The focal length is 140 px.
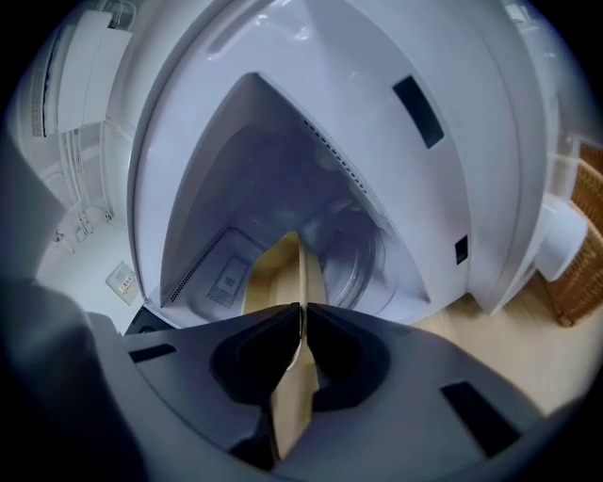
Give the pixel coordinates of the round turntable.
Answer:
[353, 254]

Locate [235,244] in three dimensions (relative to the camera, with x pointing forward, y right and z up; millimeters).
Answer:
(365, -184, -17)

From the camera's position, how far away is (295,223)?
1.225 feet

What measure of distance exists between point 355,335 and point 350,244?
0.182 metres

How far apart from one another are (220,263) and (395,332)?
35.1cm

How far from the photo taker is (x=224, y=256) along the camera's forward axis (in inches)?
12.91

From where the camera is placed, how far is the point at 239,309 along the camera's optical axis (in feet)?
0.929

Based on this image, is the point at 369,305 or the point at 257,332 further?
the point at 369,305

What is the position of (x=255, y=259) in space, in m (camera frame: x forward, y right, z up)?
(0.393, -0.135, -0.061)

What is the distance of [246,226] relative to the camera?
0.382m

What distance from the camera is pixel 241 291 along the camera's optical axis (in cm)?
31.4

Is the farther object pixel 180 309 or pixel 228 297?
pixel 228 297

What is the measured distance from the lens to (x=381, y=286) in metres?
0.146

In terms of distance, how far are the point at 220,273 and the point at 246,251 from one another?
3.99 inches

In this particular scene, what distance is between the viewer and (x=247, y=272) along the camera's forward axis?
357 millimetres

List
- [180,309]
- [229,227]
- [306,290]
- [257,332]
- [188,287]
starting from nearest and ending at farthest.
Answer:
[257,332] → [306,290] → [180,309] → [188,287] → [229,227]

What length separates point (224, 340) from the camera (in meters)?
0.052

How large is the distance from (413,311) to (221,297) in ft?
1.073
